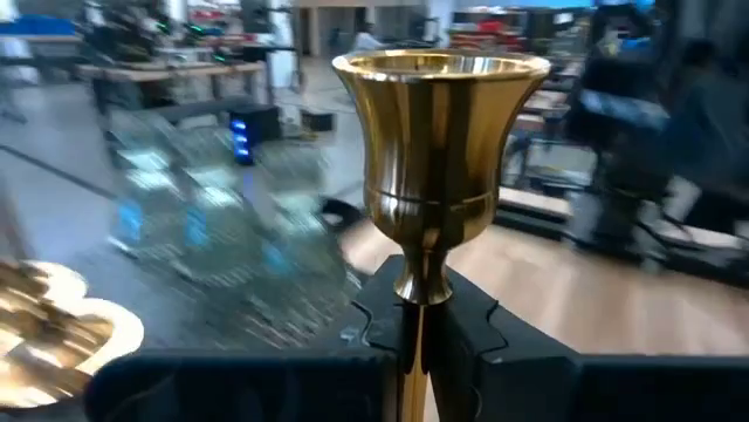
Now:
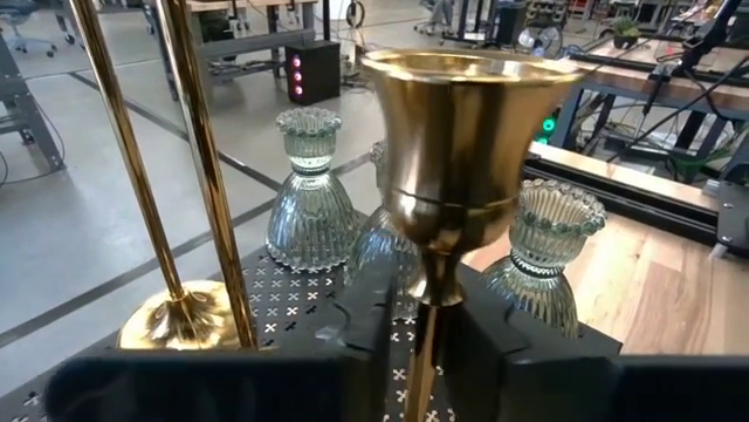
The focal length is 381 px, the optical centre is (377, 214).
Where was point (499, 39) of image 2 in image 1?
hidden
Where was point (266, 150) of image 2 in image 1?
hidden
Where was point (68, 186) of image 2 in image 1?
out of view
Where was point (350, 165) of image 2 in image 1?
hidden
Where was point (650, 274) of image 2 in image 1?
[511, 269]
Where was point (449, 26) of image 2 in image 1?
hidden
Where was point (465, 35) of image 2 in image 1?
hidden
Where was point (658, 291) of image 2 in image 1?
[514, 281]
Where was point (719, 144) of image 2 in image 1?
hidden
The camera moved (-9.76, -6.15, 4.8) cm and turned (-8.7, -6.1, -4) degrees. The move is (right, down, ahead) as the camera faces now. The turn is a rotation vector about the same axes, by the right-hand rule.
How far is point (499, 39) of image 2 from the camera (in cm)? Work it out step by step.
Same point in image 1: hidden, so can't triangulate
Depth by eye ≈ 512.3 cm
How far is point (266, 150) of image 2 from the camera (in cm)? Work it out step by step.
Same point in image 1: hidden, so can't triangulate
Depth by eye ≈ 252.2 cm
